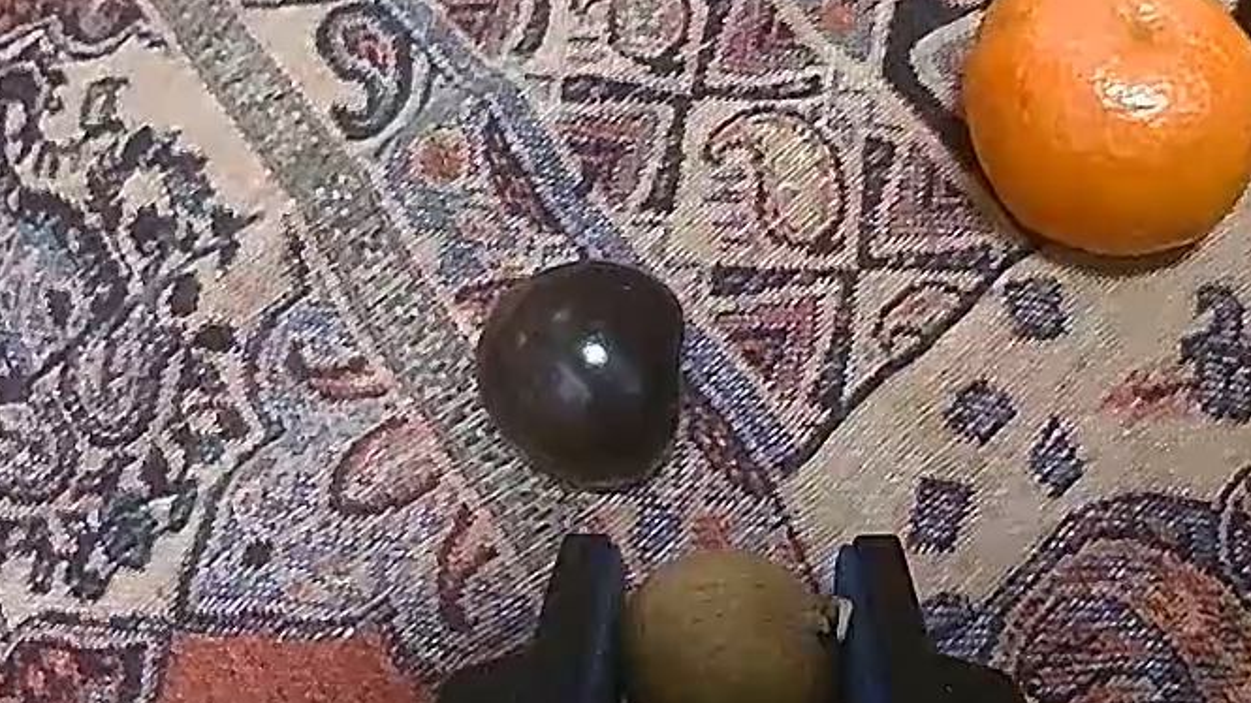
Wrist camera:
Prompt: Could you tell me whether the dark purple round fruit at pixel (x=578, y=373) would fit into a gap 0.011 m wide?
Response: no

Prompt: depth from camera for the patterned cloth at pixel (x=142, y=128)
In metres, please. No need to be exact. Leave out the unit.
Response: 0.18

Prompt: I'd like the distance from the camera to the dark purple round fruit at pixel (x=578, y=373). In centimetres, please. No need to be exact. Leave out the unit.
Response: 14

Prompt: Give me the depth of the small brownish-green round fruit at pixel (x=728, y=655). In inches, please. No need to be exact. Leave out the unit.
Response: 4

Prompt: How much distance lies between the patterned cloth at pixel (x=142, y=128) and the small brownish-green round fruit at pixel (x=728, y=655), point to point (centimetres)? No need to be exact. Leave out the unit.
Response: 14

